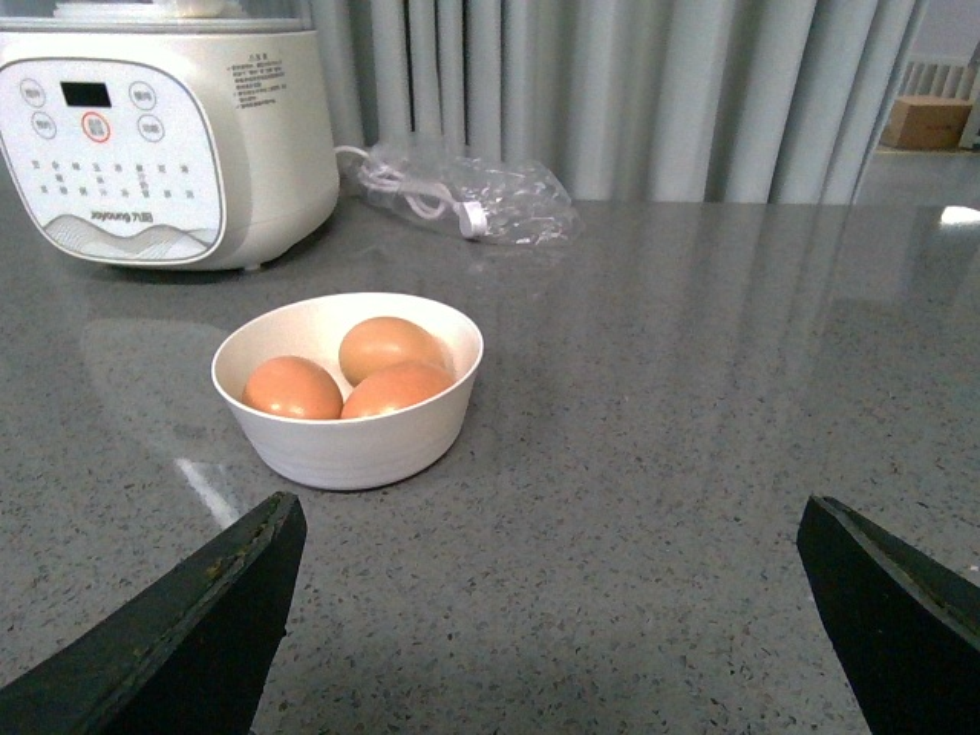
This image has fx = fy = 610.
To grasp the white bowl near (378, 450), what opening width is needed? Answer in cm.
10.3
